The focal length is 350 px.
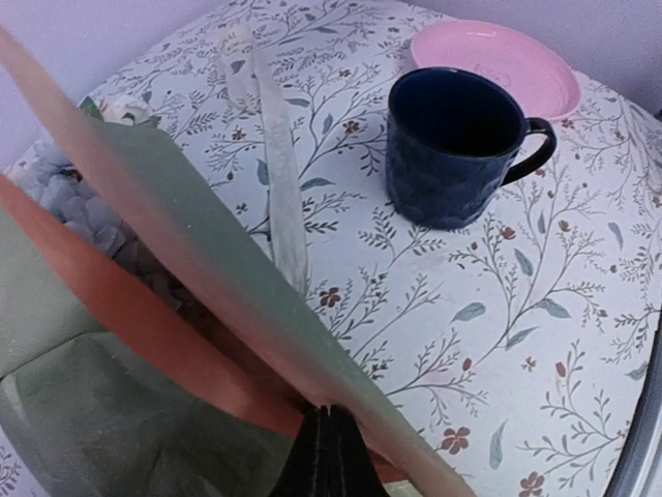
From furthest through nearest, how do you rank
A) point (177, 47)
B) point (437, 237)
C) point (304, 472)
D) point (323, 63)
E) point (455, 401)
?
point (177, 47)
point (323, 63)
point (437, 237)
point (455, 401)
point (304, 472)

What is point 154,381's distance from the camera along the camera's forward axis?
0.141 metres

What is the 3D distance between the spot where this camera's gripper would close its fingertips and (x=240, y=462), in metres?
0.074

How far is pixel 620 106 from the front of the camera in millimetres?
320

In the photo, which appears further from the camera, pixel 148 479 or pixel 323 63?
pixel 323 63

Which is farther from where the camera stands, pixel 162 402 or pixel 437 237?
pixel 437 237

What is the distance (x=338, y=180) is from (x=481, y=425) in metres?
0.205

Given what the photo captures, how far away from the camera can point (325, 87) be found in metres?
0.342

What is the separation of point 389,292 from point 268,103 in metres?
0.228

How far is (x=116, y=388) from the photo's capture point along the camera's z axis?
0.131 meters

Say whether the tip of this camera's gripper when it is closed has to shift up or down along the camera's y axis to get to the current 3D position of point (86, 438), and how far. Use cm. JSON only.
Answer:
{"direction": "down", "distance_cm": 3.6}

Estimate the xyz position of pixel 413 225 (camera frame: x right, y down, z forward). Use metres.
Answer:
(0.062, -0.014, 0.253)

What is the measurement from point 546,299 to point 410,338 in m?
0.105

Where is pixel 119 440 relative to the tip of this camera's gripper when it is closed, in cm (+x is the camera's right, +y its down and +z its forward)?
(-9.4, 3.7, 2.9)

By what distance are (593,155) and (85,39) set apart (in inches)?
25.63

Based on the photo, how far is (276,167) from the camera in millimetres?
290

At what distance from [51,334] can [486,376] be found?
24.4 centimetres

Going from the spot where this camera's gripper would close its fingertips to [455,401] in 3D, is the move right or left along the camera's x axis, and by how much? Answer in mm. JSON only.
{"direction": "right", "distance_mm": 77}

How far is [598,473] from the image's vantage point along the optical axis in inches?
5.92

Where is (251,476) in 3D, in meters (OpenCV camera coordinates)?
(-0.035, 0.106, 0.134)

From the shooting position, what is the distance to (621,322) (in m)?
0.199

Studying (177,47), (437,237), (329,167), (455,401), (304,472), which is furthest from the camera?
(177,47)

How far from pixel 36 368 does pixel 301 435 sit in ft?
0.473

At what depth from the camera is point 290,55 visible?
38.1 centimetres

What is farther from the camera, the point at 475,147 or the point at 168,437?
the point at 475,147

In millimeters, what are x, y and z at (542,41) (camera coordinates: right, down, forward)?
(312, -293, 390)

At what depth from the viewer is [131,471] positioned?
12.0 cm
